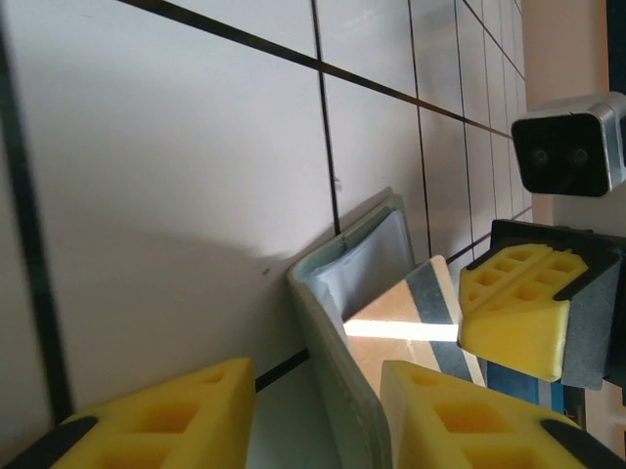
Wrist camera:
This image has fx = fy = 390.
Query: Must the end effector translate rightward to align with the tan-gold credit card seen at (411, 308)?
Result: Yes
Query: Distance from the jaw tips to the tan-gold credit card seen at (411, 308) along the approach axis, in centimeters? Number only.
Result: 4.6
